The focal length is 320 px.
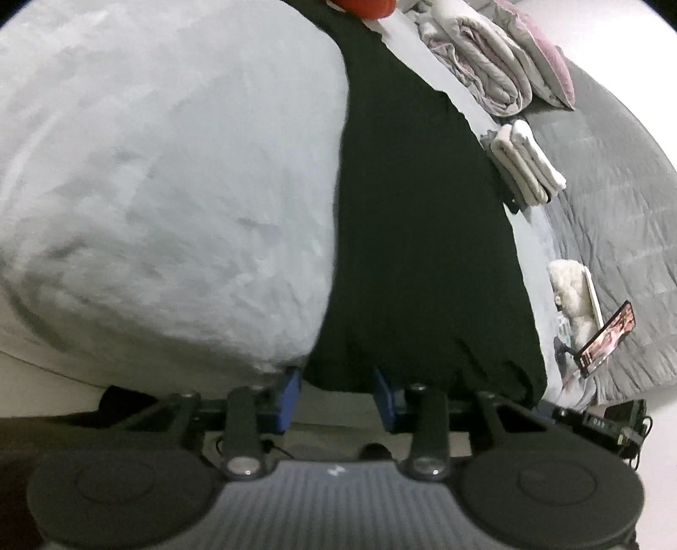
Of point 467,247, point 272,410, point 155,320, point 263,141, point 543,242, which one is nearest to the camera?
point 272,410

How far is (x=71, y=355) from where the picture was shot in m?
0.14

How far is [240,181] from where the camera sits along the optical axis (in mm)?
140

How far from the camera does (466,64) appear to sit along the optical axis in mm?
909

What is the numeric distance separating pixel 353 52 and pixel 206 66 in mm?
240

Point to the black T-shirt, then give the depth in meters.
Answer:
[423, 236], 0.240 meters

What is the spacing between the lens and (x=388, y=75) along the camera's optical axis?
0.35 meters

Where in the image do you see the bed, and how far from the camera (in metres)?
[160,190], 0.112 metres

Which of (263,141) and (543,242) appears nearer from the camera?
(263,141)

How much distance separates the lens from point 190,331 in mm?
125

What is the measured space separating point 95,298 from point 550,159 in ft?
4.58

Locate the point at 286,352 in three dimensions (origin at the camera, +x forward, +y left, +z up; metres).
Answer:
(0.150, 0.024, -0.026)

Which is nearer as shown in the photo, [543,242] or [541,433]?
[541,433]

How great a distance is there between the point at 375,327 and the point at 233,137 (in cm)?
13.0

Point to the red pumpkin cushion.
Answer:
(367,6)

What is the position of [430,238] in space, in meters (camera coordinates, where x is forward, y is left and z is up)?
(0.247, -0.077, 0.049)

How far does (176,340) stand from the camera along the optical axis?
12.5cm

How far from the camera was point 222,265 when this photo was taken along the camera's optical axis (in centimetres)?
12.7

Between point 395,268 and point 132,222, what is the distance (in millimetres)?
154

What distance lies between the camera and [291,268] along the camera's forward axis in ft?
0.49
